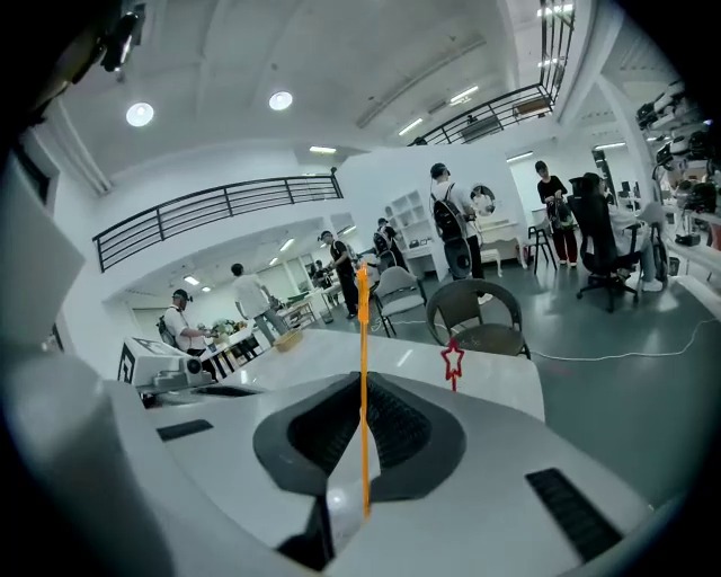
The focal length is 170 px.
Could you figure out which of the point at (442, 158) and the point at (246, 165) is farther away? -> Probably the point at (246, 165).
I'd like to know the distance between the point at (397, 142) and the point at (246, 165). -> Close to 6.28 m.
Say which is nearer to the lens: the point at (397, 142) or the point at (347, 360). -> Pretty sure it's the point at (347, 360).
